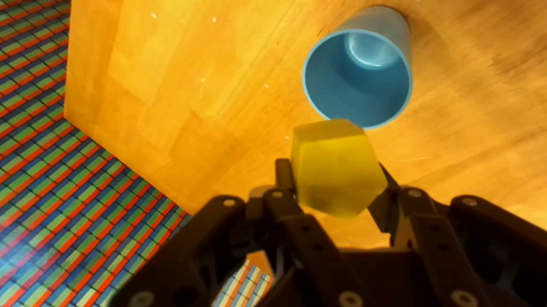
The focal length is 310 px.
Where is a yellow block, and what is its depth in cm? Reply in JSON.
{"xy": [340, 181], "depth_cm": 13.9}
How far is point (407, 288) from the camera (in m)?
0.08
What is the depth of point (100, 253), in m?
0.72
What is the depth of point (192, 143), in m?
0.49
